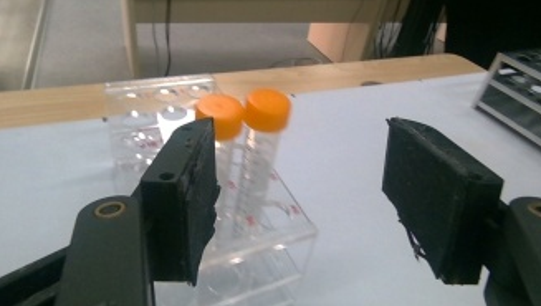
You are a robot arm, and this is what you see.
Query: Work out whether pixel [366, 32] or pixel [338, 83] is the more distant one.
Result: pixel [366, 32]
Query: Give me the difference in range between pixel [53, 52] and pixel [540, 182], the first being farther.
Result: about 143.4 centimeters
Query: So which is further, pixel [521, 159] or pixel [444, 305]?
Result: pixel [521, 159]
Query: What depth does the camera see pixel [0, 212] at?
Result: about 23.6 centimeters
